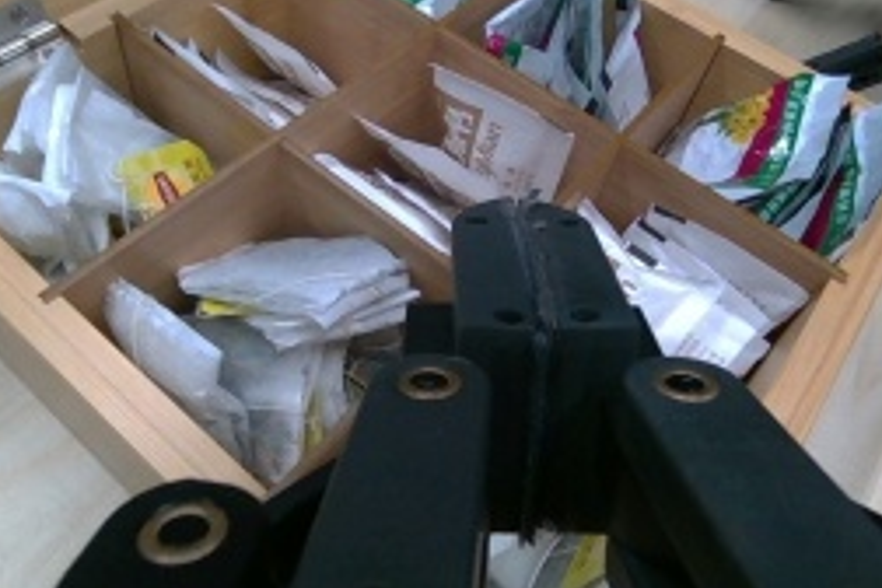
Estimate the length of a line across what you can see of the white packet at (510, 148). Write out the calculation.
True size ≈ 4.2 cm
Opposite edges: (442, 111), (558, 175)
Size in pixels = √((558 − 442)² + (175 − 111)²) = 132 px
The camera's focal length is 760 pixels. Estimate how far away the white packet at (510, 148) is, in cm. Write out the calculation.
Depth = focal length × true size / size in pixels = 760 × 4.2 / 132 = 24.2 cm
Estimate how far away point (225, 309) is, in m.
0.19
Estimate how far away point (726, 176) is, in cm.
23.5
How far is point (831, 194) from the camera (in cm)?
22.0
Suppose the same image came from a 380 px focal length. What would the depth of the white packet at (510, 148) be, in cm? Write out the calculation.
Depth = focal length × true size / size in pixels = 380 × 4.2 / 132 = 12.1 cm
